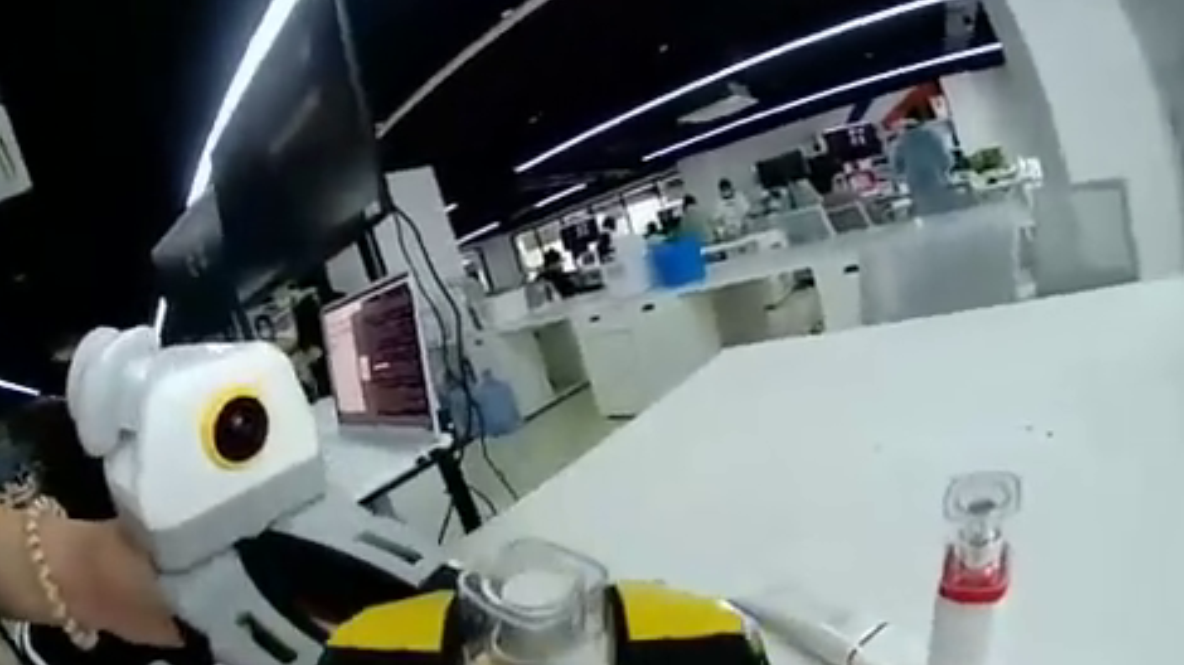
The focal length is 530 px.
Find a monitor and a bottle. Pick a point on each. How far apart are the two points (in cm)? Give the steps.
Monitor: pixel (374, 338), depth ≈ 80.5 cm
Bottle: pixel (530, 603), depth ≈ 10.3 cm
Gap in the image plane ≈ 26.3 cm
Depth gap = 80.5 - 10.3 = 70.2 cm
Total distance = sqrt(gap in the image plane^2 + depth gap^2) = sqrt(26.3^2 + 70.2^2) = 75.0 cm
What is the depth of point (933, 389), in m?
0.60
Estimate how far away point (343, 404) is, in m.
0.93
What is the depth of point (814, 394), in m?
0.77
